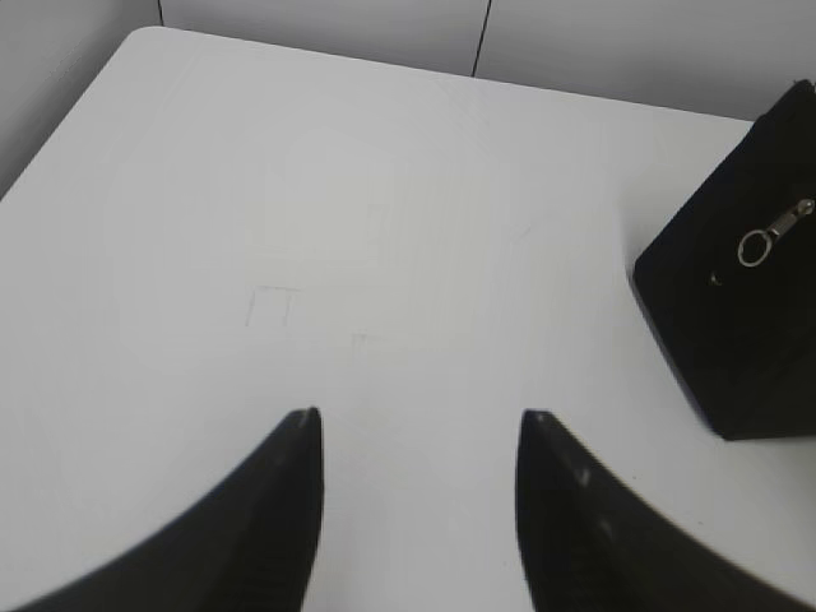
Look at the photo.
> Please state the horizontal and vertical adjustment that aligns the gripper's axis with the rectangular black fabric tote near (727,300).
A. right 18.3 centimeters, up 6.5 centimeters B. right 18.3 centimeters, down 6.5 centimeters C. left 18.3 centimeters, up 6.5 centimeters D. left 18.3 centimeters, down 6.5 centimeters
B.
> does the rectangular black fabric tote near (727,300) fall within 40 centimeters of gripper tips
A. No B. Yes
B.
